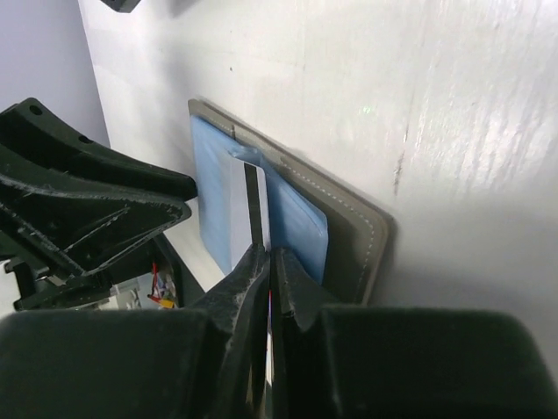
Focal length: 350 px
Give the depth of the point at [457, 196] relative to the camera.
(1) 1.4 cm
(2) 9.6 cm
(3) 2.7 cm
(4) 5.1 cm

2

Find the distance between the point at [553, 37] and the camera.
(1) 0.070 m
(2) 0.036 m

1

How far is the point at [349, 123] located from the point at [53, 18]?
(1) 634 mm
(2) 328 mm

1

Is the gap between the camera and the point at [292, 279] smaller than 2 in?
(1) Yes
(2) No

2

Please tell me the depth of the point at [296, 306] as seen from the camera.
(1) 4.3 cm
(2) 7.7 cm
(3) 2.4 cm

2

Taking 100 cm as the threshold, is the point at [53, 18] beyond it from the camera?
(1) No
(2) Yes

1

